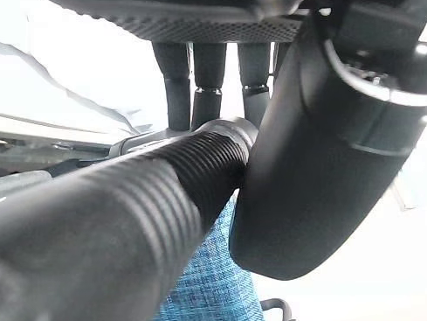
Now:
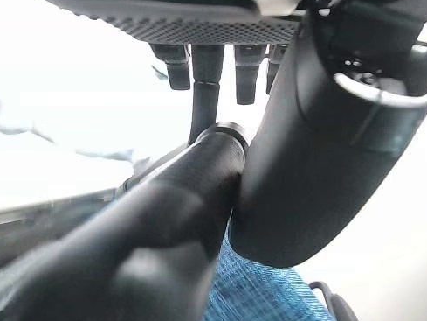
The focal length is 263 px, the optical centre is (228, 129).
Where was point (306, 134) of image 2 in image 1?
on the gripper
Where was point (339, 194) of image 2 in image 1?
on the gripper
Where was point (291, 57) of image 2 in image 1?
on the gripper
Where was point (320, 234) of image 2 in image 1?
on the gripper
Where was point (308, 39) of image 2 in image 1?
on the gripper
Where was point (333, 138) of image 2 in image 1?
on the gripper
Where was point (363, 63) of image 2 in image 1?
on the gripper
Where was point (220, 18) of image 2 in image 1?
on the gripper
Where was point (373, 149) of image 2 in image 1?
on the gripper
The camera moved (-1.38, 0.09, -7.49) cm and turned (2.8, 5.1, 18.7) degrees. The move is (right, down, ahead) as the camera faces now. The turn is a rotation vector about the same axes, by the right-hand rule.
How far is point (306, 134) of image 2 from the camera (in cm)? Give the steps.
Match in image 1: it moves with the camera, so can't triangulate
Depth by eye ≈ 6.0 cm
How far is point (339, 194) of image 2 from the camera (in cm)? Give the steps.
Match in image 1: it moves with the camera, so can't triangulate
Depth by eye ≈ 6.5 cm
